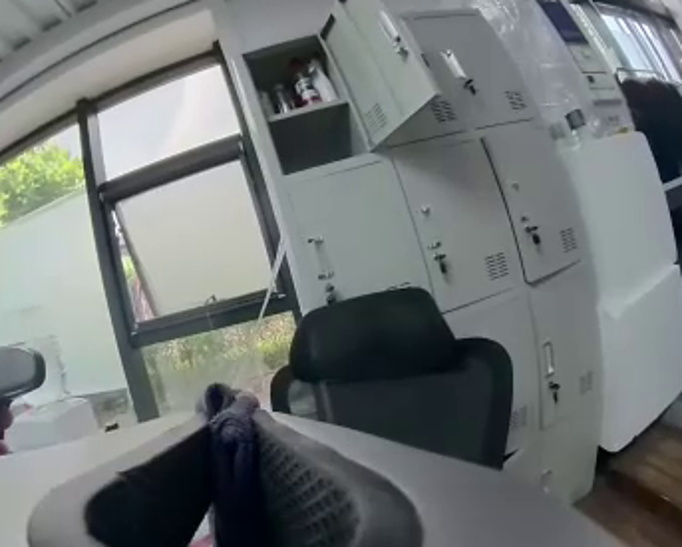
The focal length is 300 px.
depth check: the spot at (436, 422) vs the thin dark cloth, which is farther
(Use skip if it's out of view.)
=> That's the spot at (436, 422).
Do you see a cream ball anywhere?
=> Nope.
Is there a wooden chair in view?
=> Nope.
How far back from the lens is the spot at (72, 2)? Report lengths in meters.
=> Its depth is about 0.871m.
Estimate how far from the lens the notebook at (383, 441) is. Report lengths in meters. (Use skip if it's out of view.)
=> skip
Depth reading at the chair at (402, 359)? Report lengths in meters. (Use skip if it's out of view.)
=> Roughly 0.644m.
